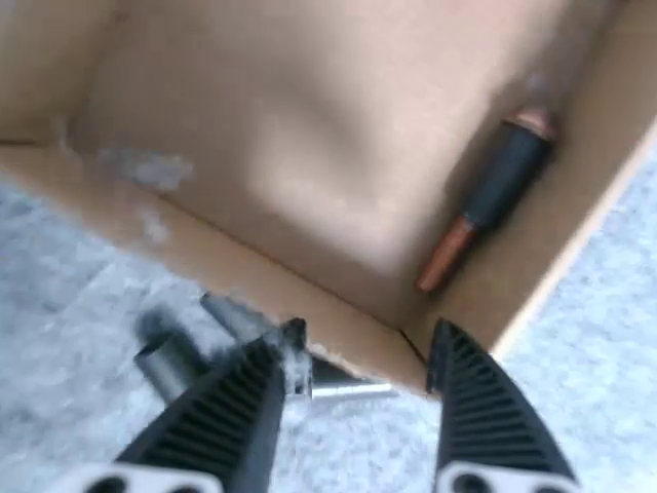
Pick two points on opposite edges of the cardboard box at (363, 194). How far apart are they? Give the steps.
Actual size: about 15.3 cm
Opposite edges: (40, 194), (618, 194)
Size in the image = 618 - 40 = 578 px
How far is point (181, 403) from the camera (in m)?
0.09
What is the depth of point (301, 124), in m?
0.17
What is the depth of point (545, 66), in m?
0.17
